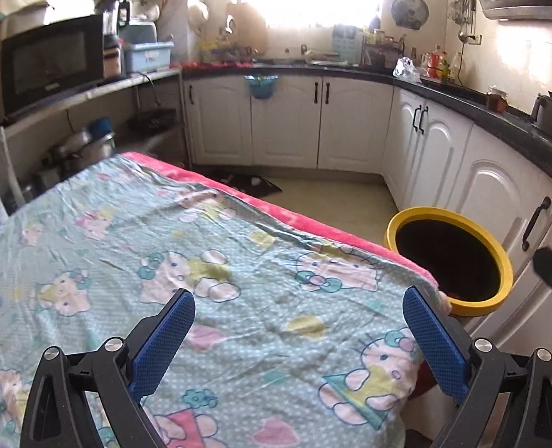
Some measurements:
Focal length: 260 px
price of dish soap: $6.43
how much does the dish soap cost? $6.43
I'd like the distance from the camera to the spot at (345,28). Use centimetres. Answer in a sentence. Its depth is about 143.7 centimeters.
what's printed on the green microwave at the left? the microwave at the left isn't green, it's black, and i can't make out any print on it.
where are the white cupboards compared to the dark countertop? the white cupboards are under the dark countertop.
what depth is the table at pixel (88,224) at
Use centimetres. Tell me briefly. Estimated at 36.0 centimeters.
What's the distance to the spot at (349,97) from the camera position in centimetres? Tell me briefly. Roughly 128.2 centimeters.
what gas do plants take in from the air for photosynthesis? carbon dioxide
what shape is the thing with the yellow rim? it's round.
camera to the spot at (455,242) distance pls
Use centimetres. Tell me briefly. Close to 46.7 centimeters.
